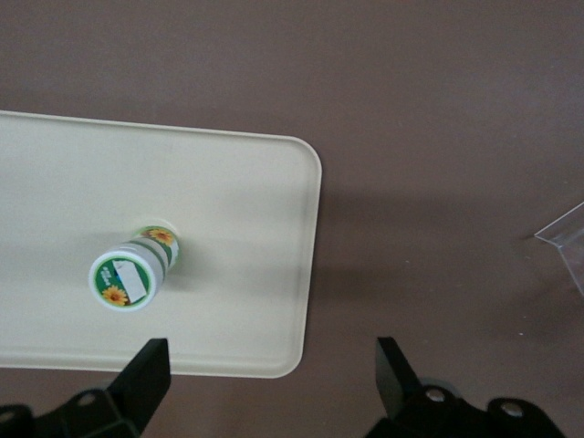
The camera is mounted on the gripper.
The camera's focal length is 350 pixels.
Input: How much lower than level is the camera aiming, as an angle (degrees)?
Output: 76°
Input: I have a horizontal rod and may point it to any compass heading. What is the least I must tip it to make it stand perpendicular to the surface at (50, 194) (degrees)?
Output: 90°
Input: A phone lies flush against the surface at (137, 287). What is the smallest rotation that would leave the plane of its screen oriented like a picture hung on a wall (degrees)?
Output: 88°
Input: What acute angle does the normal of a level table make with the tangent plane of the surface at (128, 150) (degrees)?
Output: 90°
